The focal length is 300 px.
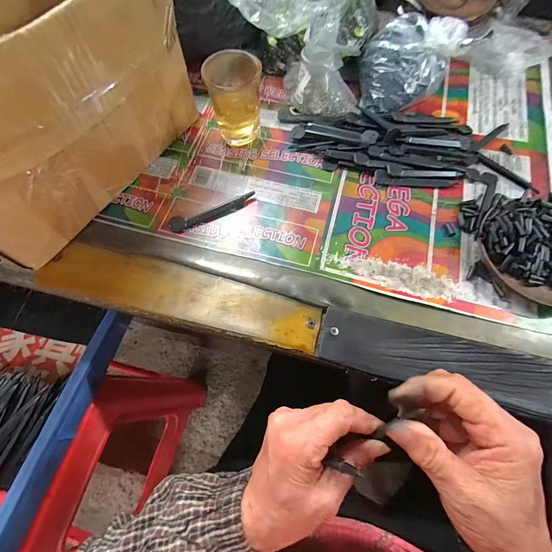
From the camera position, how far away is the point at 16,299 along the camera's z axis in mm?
472

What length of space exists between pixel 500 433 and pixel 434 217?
225mm

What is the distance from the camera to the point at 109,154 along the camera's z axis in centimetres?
29.0

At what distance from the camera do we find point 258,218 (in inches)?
13.10

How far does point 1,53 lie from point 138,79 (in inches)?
4.30

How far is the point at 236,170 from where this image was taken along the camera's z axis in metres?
0.364

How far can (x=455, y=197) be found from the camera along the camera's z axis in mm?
349

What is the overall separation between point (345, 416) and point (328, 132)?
0.318m

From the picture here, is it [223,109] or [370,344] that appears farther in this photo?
[223,109]

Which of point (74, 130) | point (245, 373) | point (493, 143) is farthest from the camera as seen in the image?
point (245, 373)

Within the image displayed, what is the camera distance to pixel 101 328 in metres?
0.378

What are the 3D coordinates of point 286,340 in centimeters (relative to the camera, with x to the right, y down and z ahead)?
(0.9, 6.0, 28.1)

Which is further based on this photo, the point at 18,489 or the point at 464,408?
the point at 18,489

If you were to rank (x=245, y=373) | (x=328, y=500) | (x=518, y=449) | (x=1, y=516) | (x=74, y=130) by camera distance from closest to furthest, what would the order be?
(x=518, y=449) < (x=328, y=500) < (x=74, y=130) < (x=1, y=516) < (x=245, y=373)

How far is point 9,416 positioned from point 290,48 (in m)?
0.597

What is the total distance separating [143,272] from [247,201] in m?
0.135

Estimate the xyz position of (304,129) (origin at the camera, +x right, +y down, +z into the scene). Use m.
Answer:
(0.034, -0.178, 0.371)

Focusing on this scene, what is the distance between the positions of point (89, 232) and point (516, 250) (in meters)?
0.437

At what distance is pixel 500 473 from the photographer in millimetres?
175

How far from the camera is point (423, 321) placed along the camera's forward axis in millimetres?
289

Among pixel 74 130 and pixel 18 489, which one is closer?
pixel 74 130

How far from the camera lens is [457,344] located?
270 mm

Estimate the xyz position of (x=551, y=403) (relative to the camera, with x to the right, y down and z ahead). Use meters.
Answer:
(0.225, 0.104, 0.253)
